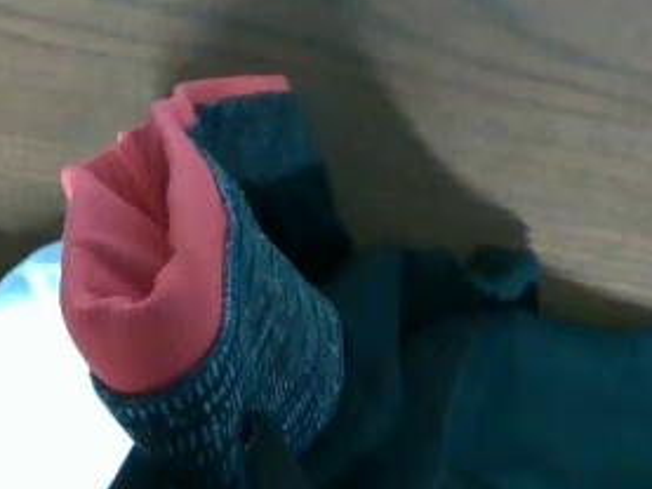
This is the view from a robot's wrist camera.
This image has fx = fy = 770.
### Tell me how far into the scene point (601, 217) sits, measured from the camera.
About 401 millimetres.

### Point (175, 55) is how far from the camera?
About 395 millimetres.

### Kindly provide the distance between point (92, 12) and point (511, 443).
About 299 millimetres.

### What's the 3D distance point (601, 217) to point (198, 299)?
About 348 millimetres.

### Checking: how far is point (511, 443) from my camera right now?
About 365 millimetres.

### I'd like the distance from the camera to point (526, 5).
About 402 millimetres.

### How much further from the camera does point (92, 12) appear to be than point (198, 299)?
About 307 millimetres.

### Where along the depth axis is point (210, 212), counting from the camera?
About 91 millimetres.

